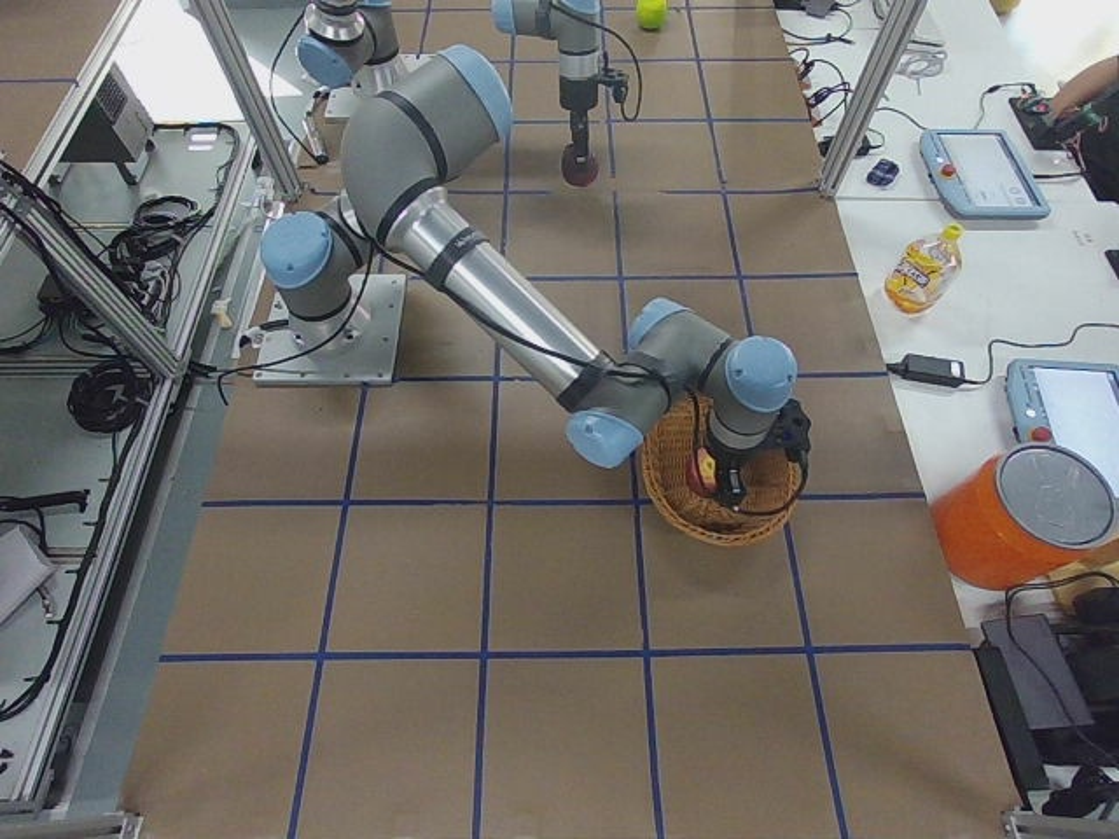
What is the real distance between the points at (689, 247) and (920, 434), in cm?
57.4
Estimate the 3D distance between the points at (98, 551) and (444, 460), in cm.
121.4
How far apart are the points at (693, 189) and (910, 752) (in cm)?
111.6
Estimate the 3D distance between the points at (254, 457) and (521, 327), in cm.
65.7
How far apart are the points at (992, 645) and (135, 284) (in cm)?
242.7
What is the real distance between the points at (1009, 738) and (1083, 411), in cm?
64.9
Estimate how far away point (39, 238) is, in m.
1.467
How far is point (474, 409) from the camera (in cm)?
115.1
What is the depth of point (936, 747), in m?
0.883
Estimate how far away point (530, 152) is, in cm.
149.4
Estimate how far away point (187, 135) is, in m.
2.537
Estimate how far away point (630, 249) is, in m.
1.342
